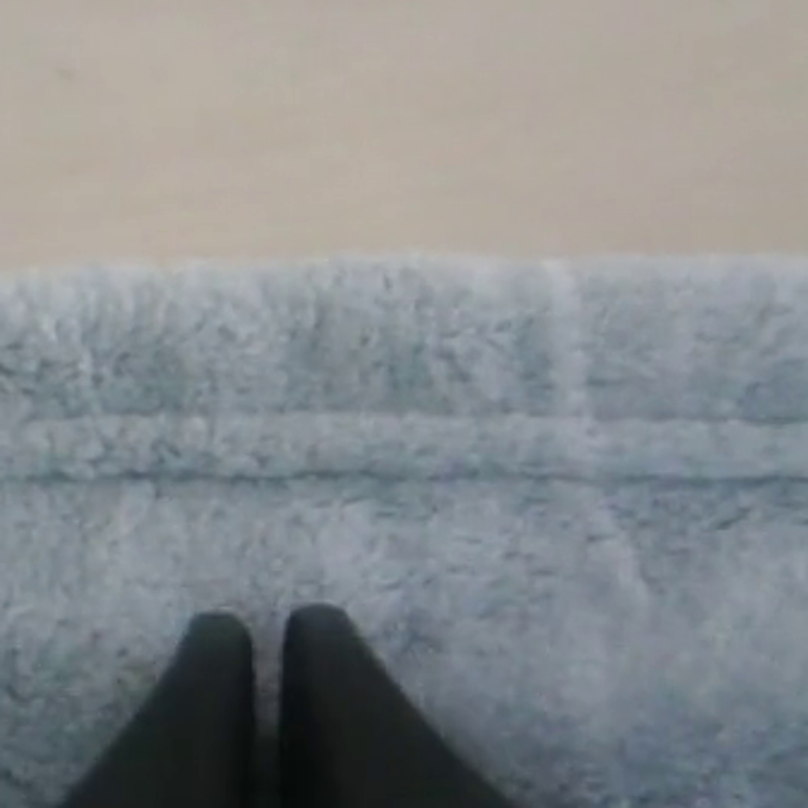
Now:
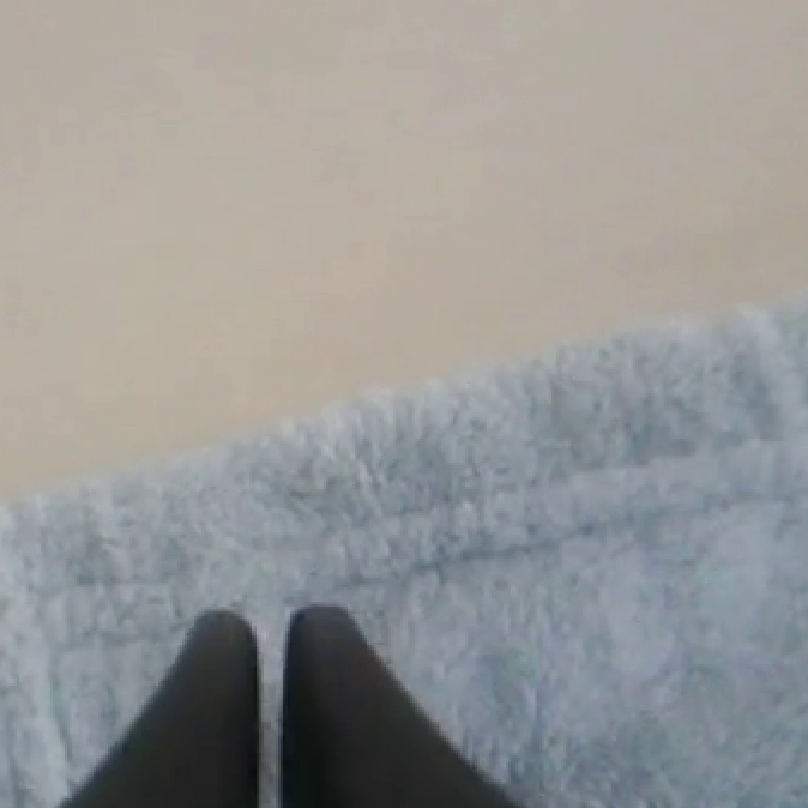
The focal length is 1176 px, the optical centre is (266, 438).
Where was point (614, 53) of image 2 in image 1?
out of view
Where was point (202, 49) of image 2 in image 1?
out of view
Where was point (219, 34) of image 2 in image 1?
out of view
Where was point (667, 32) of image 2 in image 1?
out of view
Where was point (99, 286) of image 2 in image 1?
out of view
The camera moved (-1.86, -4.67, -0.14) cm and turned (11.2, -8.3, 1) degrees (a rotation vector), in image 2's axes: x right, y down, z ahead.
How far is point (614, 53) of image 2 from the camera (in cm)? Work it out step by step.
In image 1: out of view, so can't triangulate
Estimated depth: about 17.6 cm
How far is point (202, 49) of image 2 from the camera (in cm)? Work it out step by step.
In image 1: out of view, so can't triangulate
Estimated depth: about 18.7 cm
